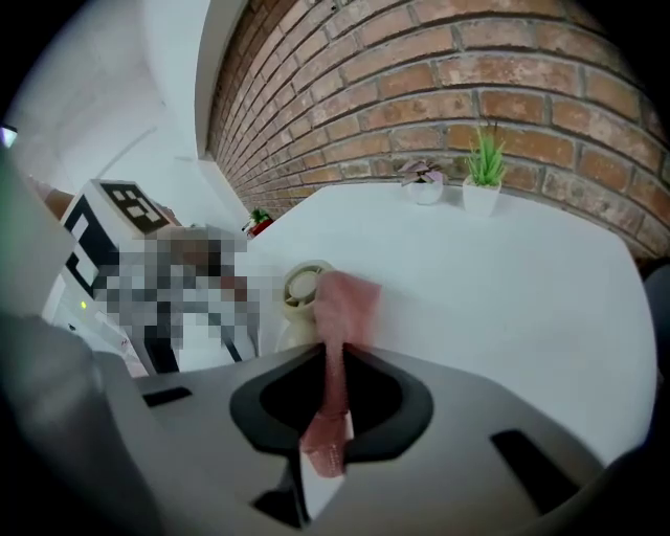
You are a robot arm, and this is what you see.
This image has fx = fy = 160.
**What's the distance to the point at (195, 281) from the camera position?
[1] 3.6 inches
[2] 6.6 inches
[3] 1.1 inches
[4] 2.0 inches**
[1] 3.6 inches

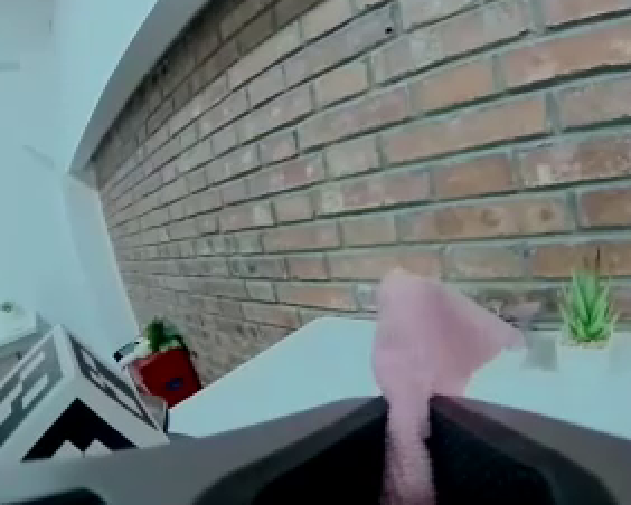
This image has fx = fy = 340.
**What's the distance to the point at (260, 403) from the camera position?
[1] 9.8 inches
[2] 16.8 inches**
[2] 16.8 inches

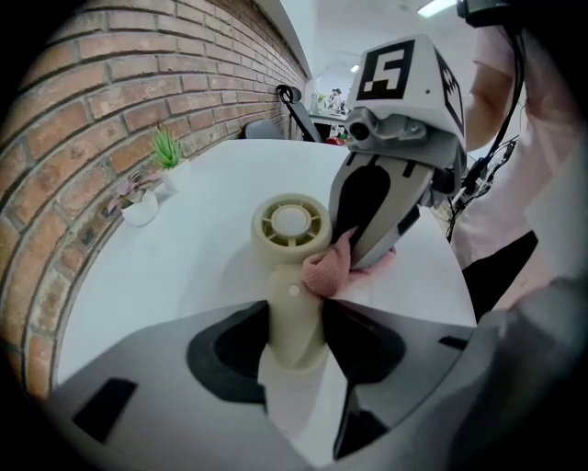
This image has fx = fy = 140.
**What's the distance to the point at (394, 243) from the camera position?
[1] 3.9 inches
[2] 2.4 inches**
[1] 3.9 inches

